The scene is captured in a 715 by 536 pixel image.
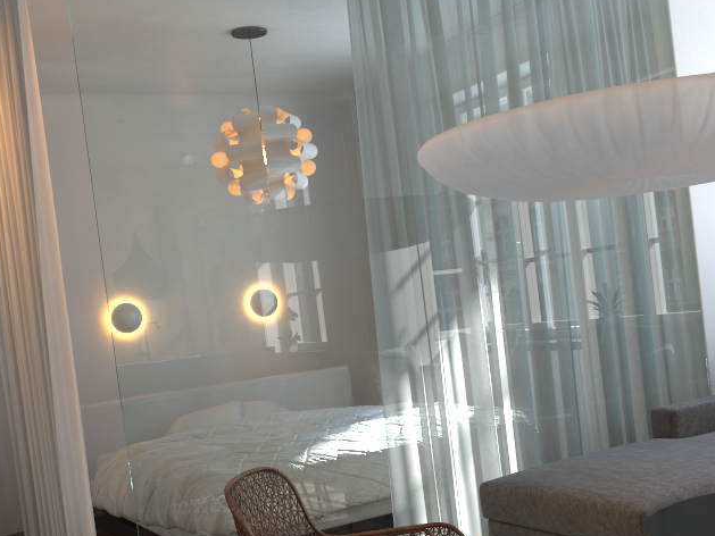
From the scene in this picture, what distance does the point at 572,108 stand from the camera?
8.59 feet

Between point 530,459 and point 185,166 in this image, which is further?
point 530,459

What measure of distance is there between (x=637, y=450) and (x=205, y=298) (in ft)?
6.04

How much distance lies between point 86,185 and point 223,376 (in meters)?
3.53

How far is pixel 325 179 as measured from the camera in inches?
158

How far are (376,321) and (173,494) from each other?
3.42ft

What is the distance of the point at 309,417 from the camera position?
153 inches

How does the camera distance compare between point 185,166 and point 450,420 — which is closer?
point 185,166

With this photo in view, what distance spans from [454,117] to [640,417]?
1669mm

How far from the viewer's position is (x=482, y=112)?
14.4ft

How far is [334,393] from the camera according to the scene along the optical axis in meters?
3.95

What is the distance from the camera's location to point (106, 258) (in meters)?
3.61

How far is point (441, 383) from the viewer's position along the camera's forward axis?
4.17 metres

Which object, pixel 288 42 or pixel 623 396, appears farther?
pixel 623 396

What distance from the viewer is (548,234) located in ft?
14.7

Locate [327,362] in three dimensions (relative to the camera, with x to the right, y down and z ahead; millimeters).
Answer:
(-115, 373, 3948)

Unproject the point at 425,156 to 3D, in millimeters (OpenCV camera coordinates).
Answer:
(212, -344, 3126)

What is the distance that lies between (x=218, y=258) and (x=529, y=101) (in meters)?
1.63

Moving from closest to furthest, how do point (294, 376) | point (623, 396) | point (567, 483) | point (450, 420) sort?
point (567, 483) < point (294, 376) < point (450, 420) < point (623, 396)

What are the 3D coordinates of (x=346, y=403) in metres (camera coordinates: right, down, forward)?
(-0.04, 0.54, 3.97)

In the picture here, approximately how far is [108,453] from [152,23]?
10.8ft

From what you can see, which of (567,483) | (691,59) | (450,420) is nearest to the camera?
(567,483)

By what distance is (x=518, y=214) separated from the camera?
442cm
